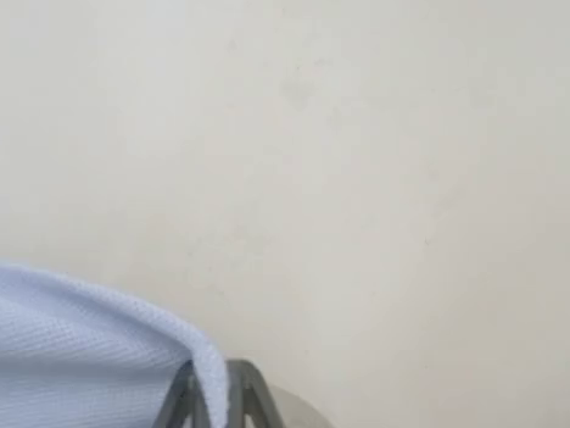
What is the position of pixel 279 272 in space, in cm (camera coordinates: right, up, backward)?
(-0.6, -5.8, -59.1)

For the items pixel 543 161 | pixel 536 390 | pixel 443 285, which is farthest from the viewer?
pixel 536 390

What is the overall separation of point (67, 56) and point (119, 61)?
4.1 cm

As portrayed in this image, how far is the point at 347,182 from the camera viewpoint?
54.3 centimetres

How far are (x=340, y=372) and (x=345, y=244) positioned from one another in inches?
6.77

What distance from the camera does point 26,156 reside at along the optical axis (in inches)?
20.30

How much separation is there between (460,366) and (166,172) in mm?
384

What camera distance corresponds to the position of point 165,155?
1.713 ft

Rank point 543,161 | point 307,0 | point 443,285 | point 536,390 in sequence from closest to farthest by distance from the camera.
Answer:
point 307,0, point 543,161, point 443,285, point 536,390

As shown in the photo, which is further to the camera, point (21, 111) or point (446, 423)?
point (446, 423)

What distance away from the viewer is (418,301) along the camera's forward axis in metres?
0.616

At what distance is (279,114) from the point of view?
0.507 metres

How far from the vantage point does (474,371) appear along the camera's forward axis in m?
0.669

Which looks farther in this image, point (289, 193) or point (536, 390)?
point (536, 390)

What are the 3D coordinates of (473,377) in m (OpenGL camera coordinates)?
(0.208, -0.182, -0.673)

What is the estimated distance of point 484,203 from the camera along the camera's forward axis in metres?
0.558

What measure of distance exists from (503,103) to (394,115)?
3.35 inches

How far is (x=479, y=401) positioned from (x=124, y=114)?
0.504 m

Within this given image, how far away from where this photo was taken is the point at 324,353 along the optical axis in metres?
0.650

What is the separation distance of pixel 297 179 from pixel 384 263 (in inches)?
4.94

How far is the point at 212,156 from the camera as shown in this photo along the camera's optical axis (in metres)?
0.524

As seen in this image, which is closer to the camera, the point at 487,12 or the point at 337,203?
the point at 487,12

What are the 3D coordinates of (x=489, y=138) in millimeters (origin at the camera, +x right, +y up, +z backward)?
(166, 60, -526)
